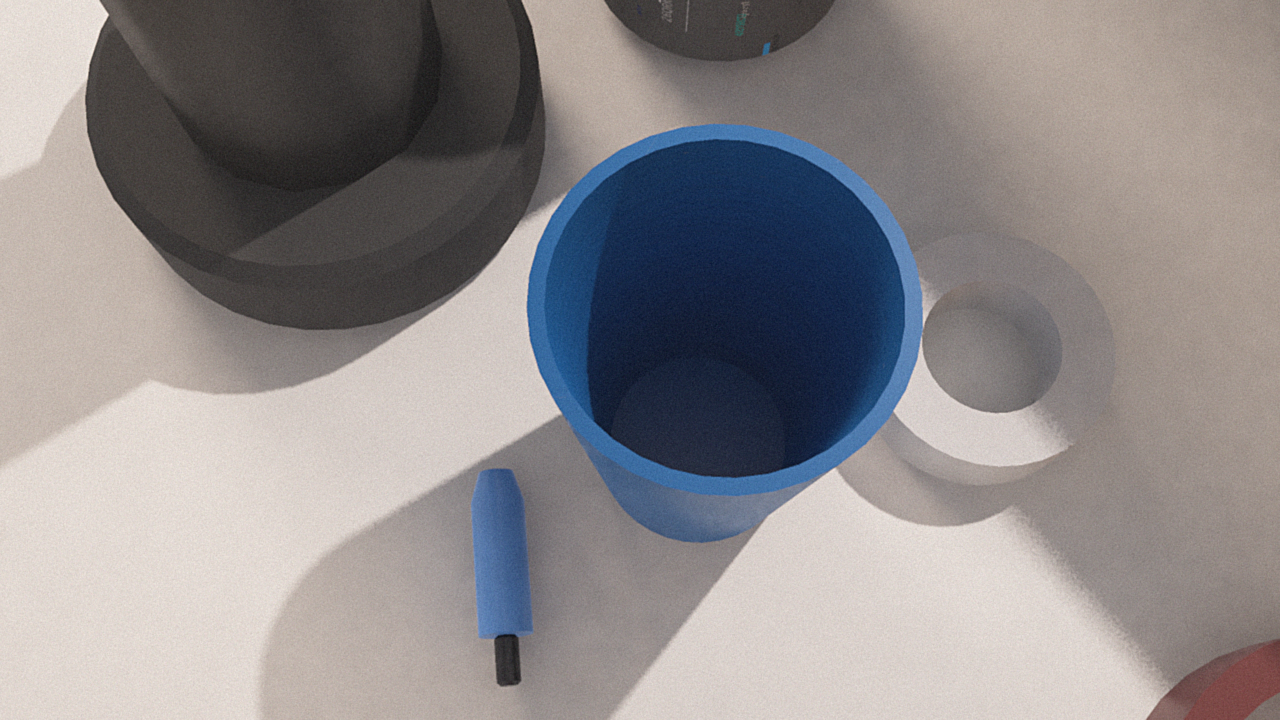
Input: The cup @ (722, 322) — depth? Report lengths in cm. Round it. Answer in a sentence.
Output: The camera's distance to the cup @ (722, 322) comes out to 30 cm.
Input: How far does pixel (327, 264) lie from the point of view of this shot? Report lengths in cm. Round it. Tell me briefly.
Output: Pixel (327, 264) is at a depth of 29 cm.
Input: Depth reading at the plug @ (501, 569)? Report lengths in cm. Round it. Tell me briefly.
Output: Measured from the camera, the plug @ (501, 569) is 29 cm away.
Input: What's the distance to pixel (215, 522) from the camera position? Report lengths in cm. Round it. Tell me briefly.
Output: The camera depth at pixel (215, 522) is 31 cm.
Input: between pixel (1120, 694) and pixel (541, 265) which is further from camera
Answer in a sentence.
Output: Of pixel (1120, 694) and pixel (541, 265), the more remote from the camera is pixel (1120, 694).
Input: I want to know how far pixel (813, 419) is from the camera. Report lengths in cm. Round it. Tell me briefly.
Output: The distance between the lens and pixel (813, 419) is 29 cm.
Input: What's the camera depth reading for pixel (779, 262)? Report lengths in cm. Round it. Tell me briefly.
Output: The camera's distance to pixel (779, 262) comes out to 27 cm.
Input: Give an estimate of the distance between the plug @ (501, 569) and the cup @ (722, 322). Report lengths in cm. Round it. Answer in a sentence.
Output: The distance from the plug @ (501, 569) to the cup @ (722, 322) is 7 cm.
